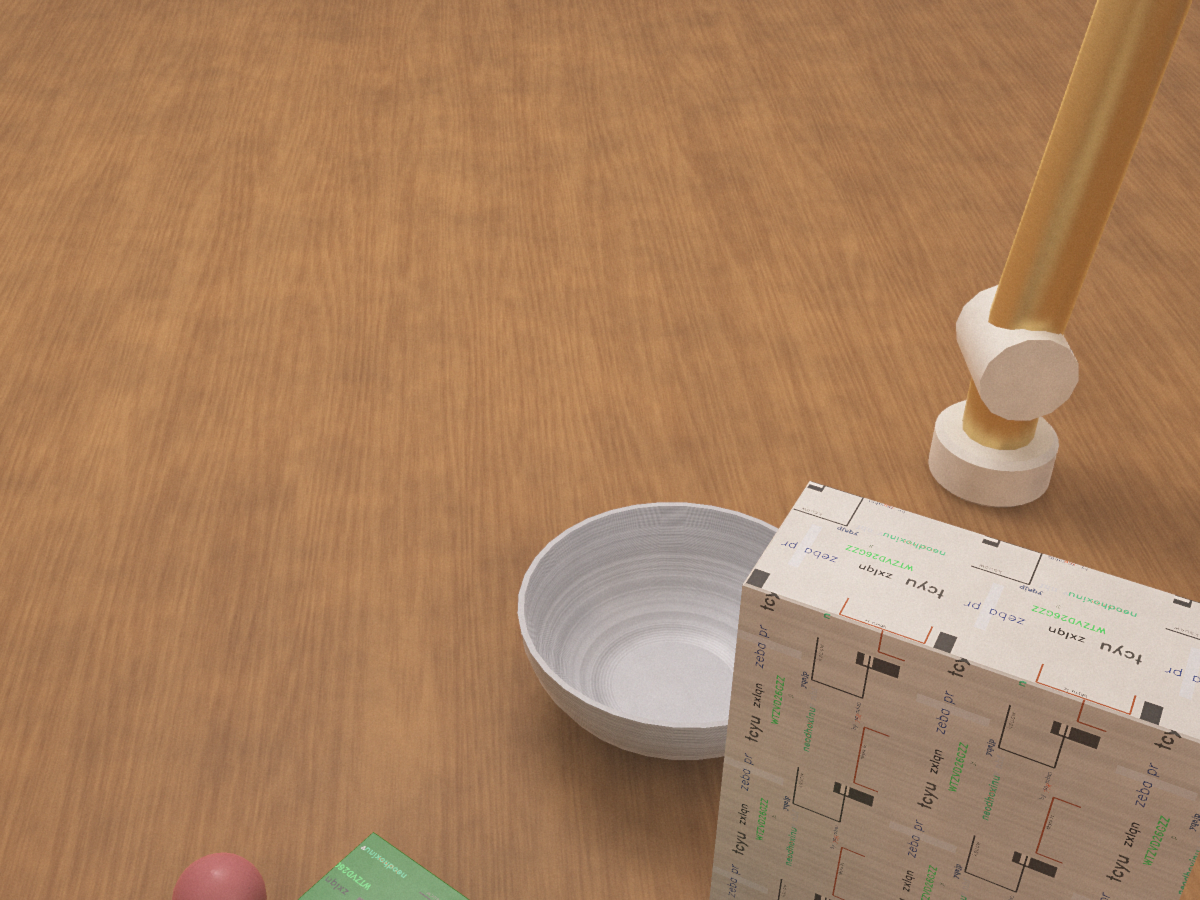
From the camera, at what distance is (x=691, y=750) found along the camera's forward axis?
26.47 inches

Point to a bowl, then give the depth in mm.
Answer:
(643, 623), 788 mm

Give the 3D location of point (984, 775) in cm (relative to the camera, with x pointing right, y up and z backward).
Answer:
(12.9, -11.0, -49.0)

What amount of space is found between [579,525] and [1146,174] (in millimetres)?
738

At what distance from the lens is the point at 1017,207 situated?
120.1cm

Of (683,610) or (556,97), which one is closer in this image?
(683,610)

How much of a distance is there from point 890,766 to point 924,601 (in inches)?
2.49

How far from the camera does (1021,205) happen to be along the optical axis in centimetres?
120.4

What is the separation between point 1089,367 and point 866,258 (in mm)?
199

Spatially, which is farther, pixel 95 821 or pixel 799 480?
pixel 799 480

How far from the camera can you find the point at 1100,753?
1.515 feet

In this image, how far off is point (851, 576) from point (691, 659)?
0.932ft

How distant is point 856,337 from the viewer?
1.037 m

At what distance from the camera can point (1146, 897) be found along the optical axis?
48.6cm

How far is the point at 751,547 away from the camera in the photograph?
0.782 metres

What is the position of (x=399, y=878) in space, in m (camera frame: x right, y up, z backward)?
(-0.085, -0.182, -0.617)

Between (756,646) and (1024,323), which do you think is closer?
(756,646)

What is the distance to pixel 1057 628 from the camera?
18.88 inches
